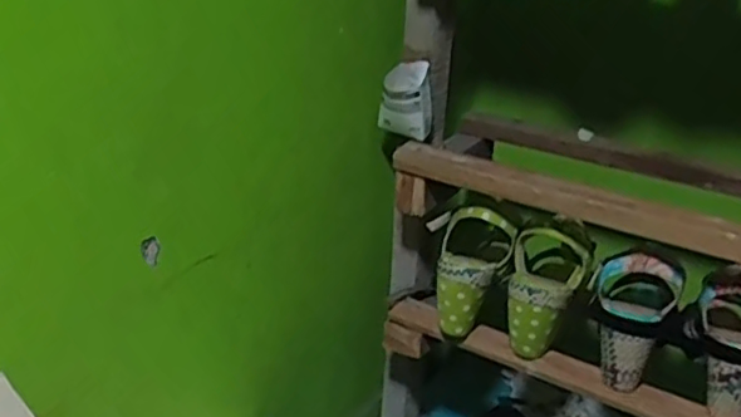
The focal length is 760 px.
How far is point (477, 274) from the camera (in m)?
0.796
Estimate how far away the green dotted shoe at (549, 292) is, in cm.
80.7
